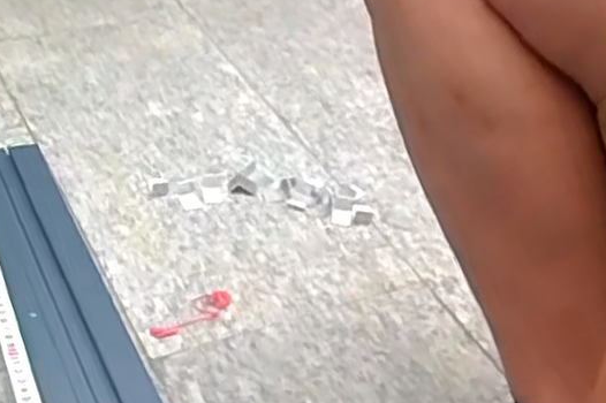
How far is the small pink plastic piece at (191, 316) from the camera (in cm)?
77.8
